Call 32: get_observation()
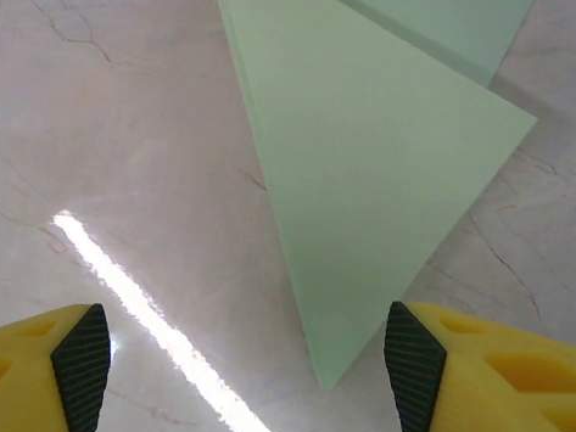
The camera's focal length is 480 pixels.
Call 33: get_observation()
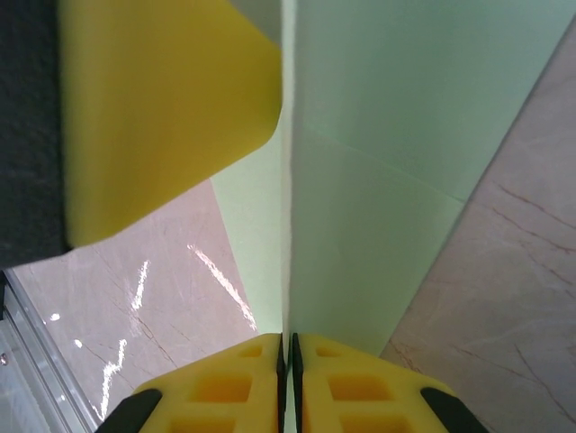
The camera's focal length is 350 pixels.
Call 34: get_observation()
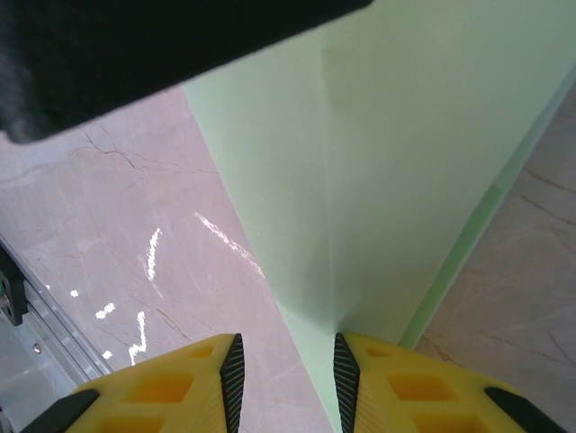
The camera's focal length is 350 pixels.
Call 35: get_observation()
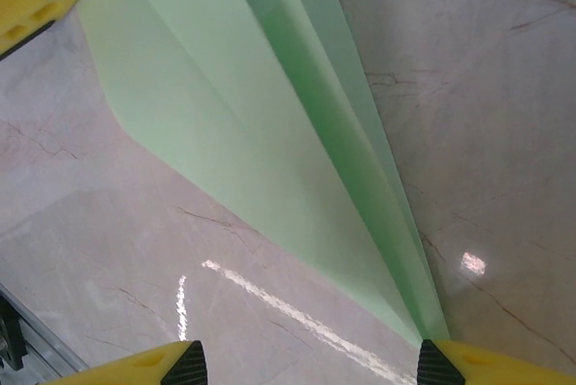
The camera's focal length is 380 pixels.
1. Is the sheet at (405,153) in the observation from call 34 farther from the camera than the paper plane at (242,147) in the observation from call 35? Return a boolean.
false
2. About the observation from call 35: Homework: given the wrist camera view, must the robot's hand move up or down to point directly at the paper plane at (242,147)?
up
